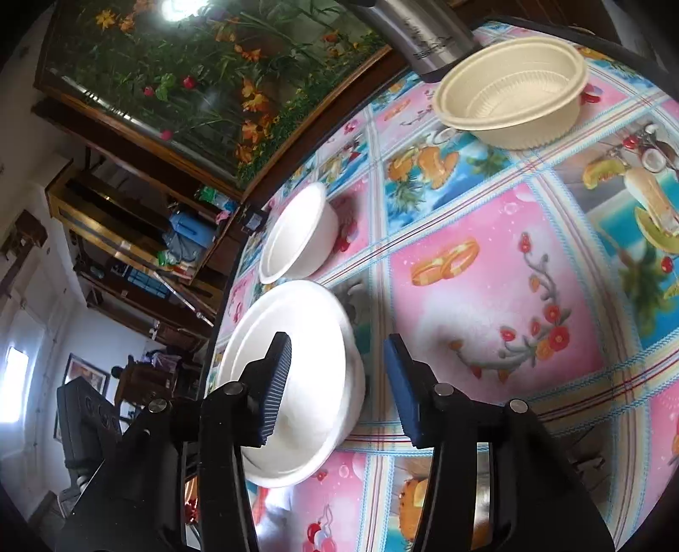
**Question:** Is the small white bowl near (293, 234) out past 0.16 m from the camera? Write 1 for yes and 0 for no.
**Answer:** 1

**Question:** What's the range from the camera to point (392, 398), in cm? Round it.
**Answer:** 15 cm.

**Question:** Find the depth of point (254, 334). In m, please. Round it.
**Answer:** Depth: 0.21 m.

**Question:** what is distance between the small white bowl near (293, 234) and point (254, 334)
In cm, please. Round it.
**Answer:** They're about 17 cm apart.

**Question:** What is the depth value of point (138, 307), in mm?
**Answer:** Its depth is about 2922 mm.

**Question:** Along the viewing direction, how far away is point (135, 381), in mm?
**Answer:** The camera is 1013 mm from point (135, 381).

